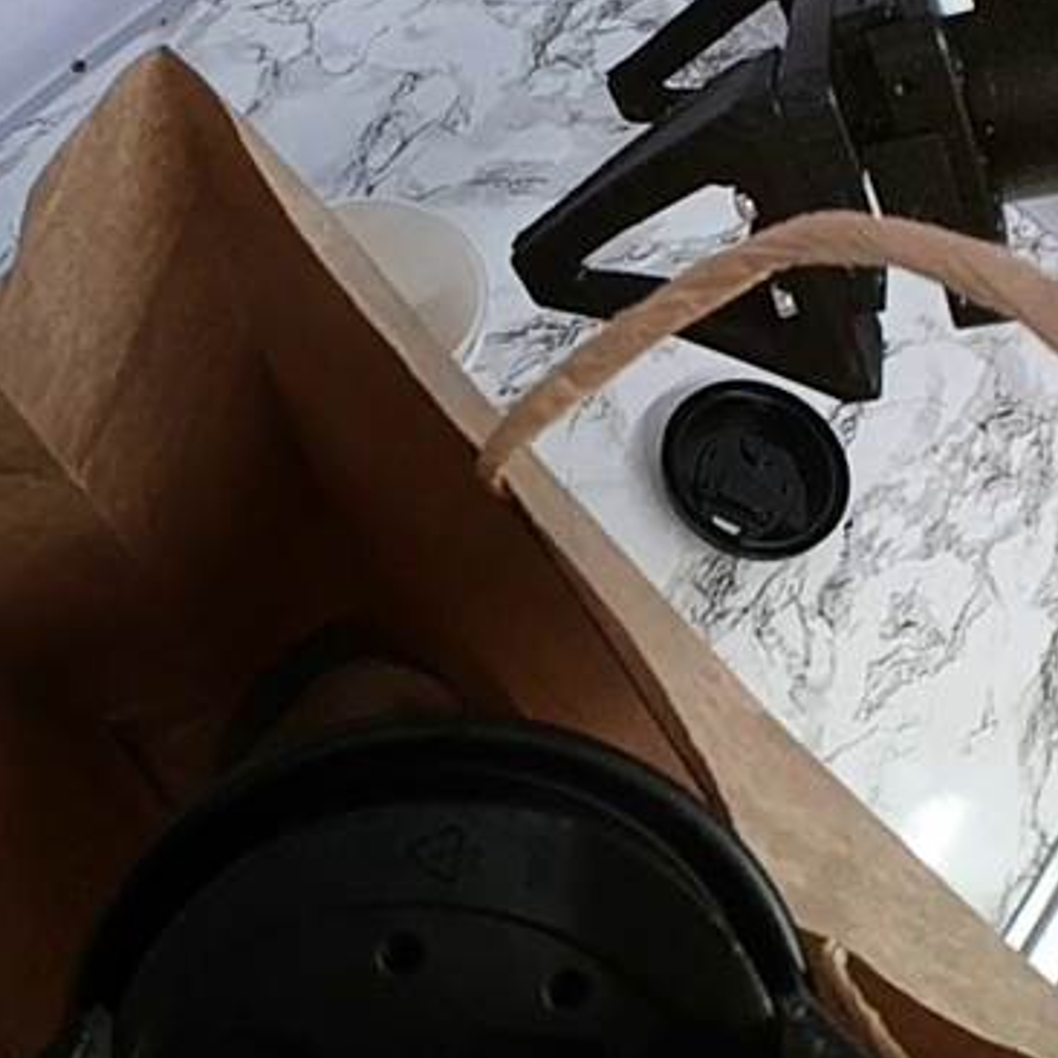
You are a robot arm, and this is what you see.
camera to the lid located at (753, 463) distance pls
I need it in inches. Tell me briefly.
It's 17.3 in away.
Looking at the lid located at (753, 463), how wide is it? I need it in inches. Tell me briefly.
Probably around 3.5 in.
